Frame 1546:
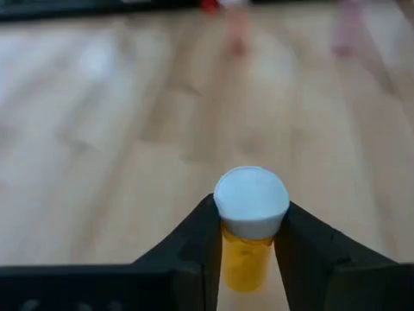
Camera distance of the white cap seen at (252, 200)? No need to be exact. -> 0.09 metres
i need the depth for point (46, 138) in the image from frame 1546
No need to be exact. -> 0.27 metres
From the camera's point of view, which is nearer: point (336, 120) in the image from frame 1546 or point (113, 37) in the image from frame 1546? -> point (336, 120) in the image from frame 1546
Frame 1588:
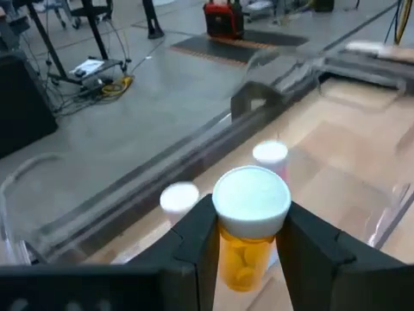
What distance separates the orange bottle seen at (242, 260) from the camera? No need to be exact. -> 0.10 metres
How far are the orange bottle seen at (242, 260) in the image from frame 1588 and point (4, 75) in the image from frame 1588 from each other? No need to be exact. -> 2.35 metres
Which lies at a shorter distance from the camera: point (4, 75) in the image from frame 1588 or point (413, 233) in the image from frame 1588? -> point (413, 233) in the image from frame 1588
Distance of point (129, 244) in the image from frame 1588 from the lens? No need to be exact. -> 0.24 metres
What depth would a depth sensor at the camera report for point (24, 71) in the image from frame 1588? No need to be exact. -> 2.00 metres
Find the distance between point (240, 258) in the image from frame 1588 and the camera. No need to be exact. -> 0.10 metres
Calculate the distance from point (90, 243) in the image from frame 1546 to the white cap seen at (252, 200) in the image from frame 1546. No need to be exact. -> 0.14 metres
